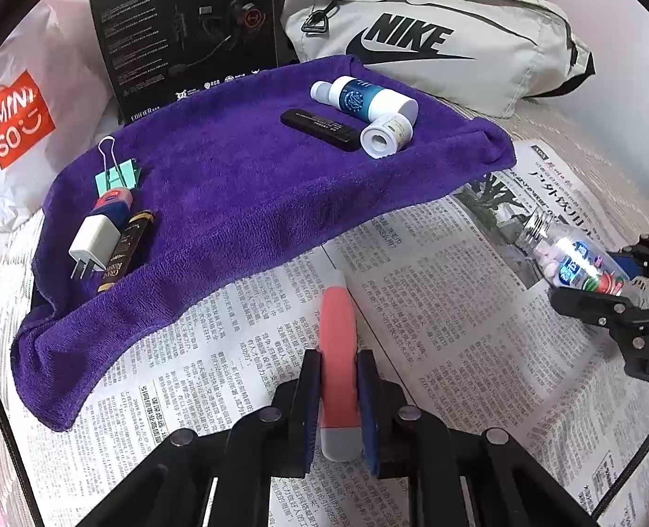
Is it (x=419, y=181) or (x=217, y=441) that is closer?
(x=217, y=441)

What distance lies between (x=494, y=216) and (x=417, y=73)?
213 millimetres

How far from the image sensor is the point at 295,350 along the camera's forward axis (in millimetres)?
130

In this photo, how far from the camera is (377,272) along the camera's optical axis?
0.499 feet

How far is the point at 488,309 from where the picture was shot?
13.7 cm

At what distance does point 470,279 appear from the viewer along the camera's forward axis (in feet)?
0.486

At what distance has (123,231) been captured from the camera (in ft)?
0.547

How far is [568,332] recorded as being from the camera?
0.122m

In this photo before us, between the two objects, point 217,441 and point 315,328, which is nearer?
point 217,441

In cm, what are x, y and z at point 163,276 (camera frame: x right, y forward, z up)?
(-7.5, 12.0, -0.5)

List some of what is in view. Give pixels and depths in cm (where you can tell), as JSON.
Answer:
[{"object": "black stick", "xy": [321, 129], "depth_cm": 21.2}, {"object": "white charger", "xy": [96, 242], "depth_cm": 14.3}, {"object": "black headset box", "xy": [183, 31]}, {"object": "green binder clip", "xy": [117, 174], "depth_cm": 19.1}, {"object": "newspaper", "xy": [459, 335], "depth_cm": 13.0}, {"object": "purple towel", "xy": [248, 195], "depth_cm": 18.3}]

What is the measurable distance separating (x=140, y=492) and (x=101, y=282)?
0.137 metres

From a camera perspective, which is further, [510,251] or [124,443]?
[510,251]

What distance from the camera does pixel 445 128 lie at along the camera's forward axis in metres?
0.198

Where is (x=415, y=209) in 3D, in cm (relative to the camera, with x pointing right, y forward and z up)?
(5.8, 17.8, 3.6)

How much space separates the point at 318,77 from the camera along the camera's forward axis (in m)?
0.272

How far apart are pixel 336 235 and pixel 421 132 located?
133 millimetres

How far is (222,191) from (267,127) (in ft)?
0.293
